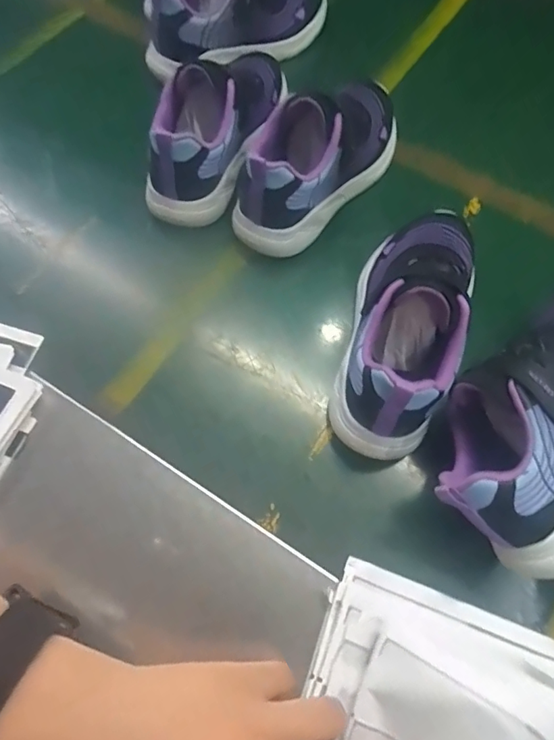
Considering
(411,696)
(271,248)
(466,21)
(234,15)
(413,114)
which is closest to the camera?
(411,696)

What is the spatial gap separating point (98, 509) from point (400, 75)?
21.28 inches

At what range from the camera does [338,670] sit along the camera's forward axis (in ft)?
0.92

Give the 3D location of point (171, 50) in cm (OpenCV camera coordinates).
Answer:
(-10.4, -31.6, 50.0)

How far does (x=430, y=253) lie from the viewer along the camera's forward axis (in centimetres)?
38.1

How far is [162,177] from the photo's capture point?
41.9 cm

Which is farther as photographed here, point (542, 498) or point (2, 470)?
point (2, 470)

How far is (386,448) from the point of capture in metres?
0.35

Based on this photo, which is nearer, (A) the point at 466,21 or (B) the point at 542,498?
(B) the point at 542,498

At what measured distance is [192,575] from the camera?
1.034ft

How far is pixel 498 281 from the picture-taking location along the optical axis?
1.597ft

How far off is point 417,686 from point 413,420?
0.15 metres

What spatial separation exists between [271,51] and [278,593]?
1.724 ft

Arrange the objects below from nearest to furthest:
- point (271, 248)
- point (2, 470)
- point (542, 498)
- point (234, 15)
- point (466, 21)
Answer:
1. point (542, 498)
2. point (2, 470)
3. point (271, 248)
4. point (234, 15)
5. point (466, 21)

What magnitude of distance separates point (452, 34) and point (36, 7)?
1.734ft

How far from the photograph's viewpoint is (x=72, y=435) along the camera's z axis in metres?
0.34

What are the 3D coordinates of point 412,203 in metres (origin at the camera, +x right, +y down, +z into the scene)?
(0.132, -0.162, 0.493)

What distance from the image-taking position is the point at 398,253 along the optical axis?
40.3 cm

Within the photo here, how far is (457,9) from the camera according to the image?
2.007 feet

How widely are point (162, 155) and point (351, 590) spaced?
0.35m

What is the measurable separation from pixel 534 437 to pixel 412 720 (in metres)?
0.17

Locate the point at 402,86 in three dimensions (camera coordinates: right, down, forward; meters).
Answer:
(0.138, -0.311, 0.555)

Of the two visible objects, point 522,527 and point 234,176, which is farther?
point 234,176
